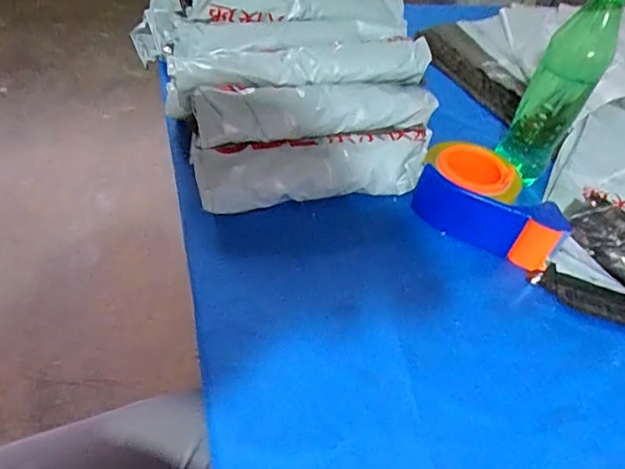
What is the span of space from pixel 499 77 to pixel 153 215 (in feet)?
3.297

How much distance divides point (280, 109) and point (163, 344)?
0.755 m

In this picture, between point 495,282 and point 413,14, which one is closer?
point 495,282

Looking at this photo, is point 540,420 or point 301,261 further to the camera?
point 301,261

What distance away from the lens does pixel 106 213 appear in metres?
1.428

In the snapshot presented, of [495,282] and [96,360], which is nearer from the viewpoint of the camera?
[495,282]

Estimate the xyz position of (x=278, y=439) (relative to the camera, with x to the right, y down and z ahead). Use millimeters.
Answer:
(-25, 150, 371)

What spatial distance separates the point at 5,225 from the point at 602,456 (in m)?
1.489

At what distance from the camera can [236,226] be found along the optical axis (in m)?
0.506

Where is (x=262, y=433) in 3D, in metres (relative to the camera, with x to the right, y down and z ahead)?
(-0.037, 0.146, 0.372)

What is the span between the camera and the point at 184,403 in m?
0.516

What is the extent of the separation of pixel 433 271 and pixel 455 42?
1.551 ft

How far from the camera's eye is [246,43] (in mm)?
561

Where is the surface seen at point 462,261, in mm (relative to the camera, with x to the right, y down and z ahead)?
(151, 27, 512)

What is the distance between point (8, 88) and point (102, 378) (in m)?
1.167

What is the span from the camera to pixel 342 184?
1.722 feet

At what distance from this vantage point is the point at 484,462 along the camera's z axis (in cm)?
37.5

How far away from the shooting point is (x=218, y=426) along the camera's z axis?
0.374m

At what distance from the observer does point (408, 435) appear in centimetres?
38.6

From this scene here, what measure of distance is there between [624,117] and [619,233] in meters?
0.250

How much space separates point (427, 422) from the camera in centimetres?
39.4

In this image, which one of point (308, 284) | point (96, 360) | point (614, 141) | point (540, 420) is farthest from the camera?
point (96, 360)

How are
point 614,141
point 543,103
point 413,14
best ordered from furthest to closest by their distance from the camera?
point 413,14
point 614,141
point 543,103
